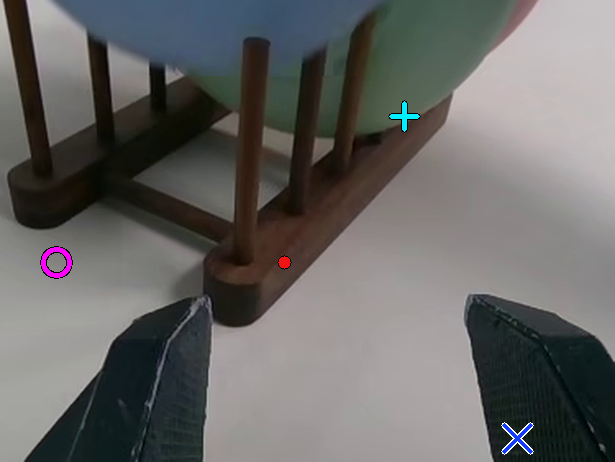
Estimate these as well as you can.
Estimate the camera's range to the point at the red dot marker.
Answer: ~22.9 cm
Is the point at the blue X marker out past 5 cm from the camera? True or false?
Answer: true
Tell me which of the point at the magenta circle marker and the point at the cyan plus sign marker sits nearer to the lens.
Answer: the point at the magenta circle marker
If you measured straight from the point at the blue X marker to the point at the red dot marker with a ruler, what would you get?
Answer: ~15.0 cm
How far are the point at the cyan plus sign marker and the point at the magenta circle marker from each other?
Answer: ~15.2 cm
